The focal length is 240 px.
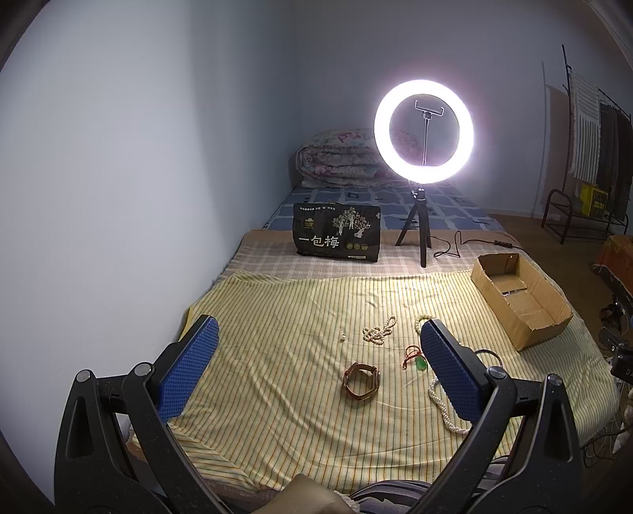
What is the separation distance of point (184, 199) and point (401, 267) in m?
0.55

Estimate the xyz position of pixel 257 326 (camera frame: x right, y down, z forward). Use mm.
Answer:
(-116, 151, 453)

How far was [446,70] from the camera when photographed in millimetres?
1277

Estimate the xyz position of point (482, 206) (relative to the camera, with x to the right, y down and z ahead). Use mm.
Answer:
(1447, -377, 1756)

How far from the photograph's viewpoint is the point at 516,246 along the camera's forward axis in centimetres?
64.7

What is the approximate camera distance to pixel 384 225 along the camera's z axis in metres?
0.88

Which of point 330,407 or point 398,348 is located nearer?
point 330,407

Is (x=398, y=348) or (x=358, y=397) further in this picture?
(x=398, y=348)

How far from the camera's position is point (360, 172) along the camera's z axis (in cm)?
130.2

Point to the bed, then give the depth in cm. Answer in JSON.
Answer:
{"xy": [277, 395], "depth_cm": 32.4}

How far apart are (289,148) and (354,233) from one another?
91.5 cm

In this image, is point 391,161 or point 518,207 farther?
point 518,207

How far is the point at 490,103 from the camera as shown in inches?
51.67

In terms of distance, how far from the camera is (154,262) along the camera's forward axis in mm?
390

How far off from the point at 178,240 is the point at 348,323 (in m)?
0.39

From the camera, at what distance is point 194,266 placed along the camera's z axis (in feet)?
1.72

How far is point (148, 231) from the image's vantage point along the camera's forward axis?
0.37 metres

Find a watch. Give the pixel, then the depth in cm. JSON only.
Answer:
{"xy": [361, 380], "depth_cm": 34.4}

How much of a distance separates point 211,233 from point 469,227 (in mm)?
902
